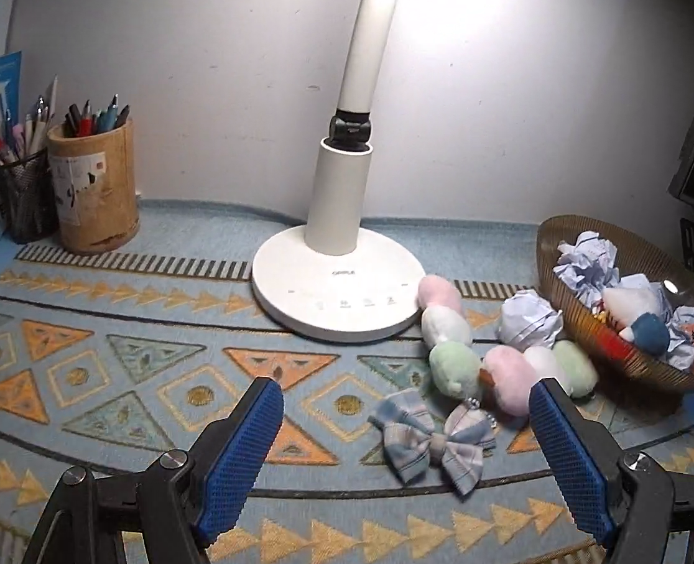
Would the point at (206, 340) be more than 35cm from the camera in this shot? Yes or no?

no

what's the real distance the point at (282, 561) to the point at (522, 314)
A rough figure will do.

I get 25cm.

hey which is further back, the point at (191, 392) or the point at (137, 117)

It's the point at (137, 117).

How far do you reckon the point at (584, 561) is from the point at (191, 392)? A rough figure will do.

Around 28cm, point to point.

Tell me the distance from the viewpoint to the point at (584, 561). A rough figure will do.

The point at (584, 561) sits about 15cm away.

